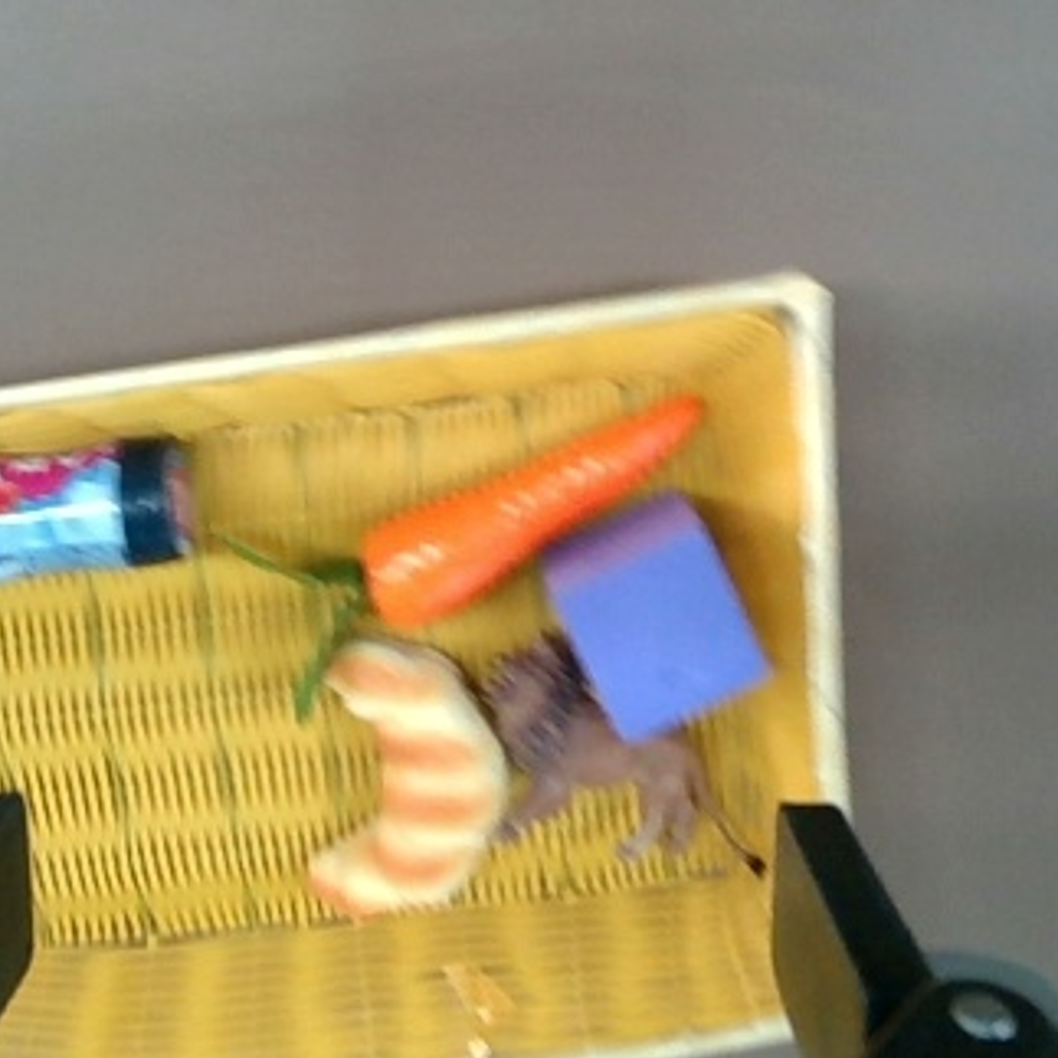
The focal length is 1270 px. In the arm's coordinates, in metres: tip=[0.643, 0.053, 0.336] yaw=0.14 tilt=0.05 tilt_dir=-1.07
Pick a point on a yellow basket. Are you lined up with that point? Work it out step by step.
Yellow basket: at (198, 987)
Where the gripper would land: (445, 394)
Gap right in the image: about -0.106 m
Gap up in the image: about -0.245 m
Image right, in the arm's axes = (cos(yaw), sin(yaw)) = (cos(0.14), sin(0.14)) = (0.990, 0.140)
Image up, in the arm's axes = (-sin(yaw), cos(yaw)) = (-0.140, 0.990)
Move = gap right * image right + gap up * image up = -0.106 * (0.990, 0.140) + (-0.245) * (-0.140, 0.990) = (-0.071, -0.257) m
Goal = tip + move = (0.643, 0.053) + (-0.071, -0.257) = (0.572, -0.204) m
Distance to move = sqrt((-0.071)^2 + (-0.257)^2) = 0.267 m
Lined up (within 0.02 m)? 0.267 >= 0.02, so no
